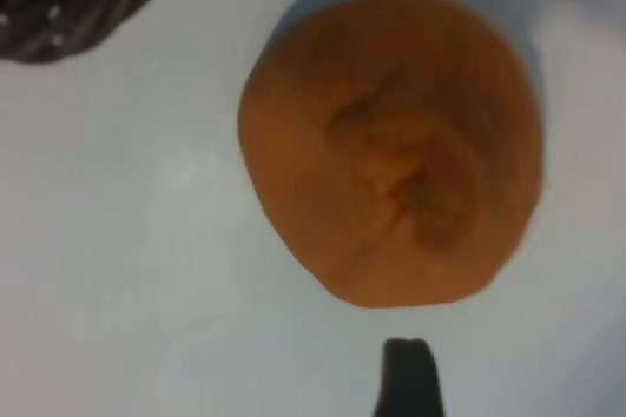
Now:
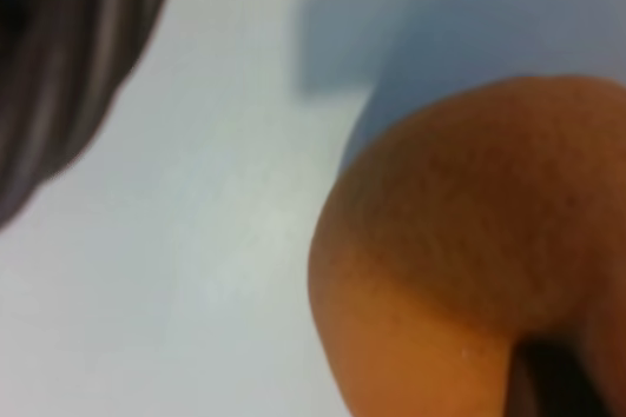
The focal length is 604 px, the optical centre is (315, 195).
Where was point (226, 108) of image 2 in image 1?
[205, 55]
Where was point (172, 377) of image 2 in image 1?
[156, 247]
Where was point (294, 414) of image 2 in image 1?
[242, 275]
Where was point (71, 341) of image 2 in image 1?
[83, 218]
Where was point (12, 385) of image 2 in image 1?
[36, 250]
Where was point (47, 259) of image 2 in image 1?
[69, 157]
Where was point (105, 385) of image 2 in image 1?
[106, 252]
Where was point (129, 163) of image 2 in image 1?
[134, 89]
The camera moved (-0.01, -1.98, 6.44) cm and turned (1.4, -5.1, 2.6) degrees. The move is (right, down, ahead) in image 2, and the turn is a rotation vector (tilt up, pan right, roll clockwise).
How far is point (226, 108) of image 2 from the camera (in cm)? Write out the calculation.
Same point in image 1: (205, 55)
Lens distortion: small
Without the rotation = (205, 55) rotated by (-1.4, 5.1, -2.6) degrees = (254, 76)
Parallax in y = 76 - 108 = -32 px
Pixels from centre = 76 - 195 = -119 px
Depth = (focal length · move down - pixels from centre · move ahead) / parallax = (604 · (-1.98) - (-119) · 6.44) / (-32) = (-1195.92 - (-766.36)) / (-32) = -429.56 / (-32) = 13.4 cm
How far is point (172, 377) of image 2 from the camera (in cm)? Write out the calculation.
Same point in image 1: (156, 247)
Lens distortion: small
Without the rotation = (156, 247) rotated by (-1.4, 5.1, -2.6) degrees = (215, 267)
Parallax in y = 267 - 377 = -110 px
Pixels from centre = 267 - 195 = 72 px
Depth = (focal length · move down - pixels from centre · move ahead) / parallax = (604 · (-1.98) - 72 · 6.44) / (-110) = (-1195.92 - 463.68) / (-110) = -1659.6 / (-110) = 15.1 cm
